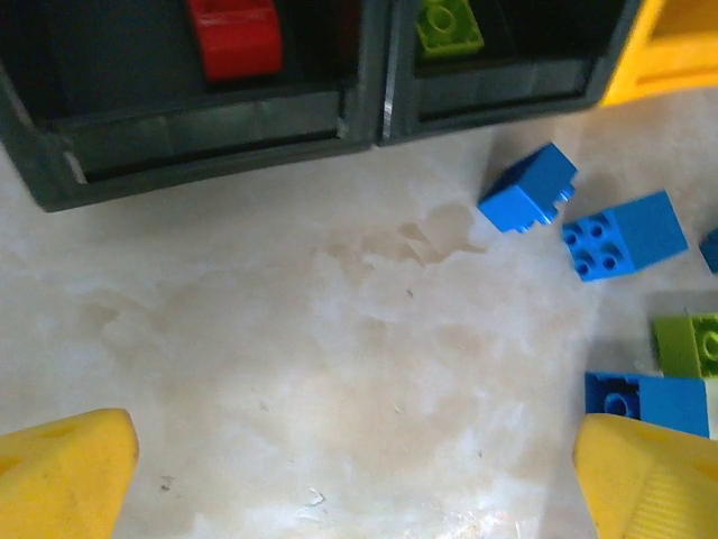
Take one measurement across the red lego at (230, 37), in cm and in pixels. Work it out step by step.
True span ≈ 3.2 cm
Opposite edges: (199, 41), (280, 31)
Span in the image = sqrt((280 - 199)^2 + (41 - 31)^2) = 82 px
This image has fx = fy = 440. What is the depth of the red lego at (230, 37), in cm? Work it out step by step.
Distance from the camera = focal length * true span / span in the image = 440 * 3.2 / 82 = 17.2 cm
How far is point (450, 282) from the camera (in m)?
0.207
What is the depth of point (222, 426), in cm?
16.8
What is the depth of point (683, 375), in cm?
21.9
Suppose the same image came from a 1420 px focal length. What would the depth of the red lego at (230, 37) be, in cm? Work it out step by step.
Distance from the camera = focal length * true span / span in the image = 1420 * 3.2 / 82 = 55.4 cm
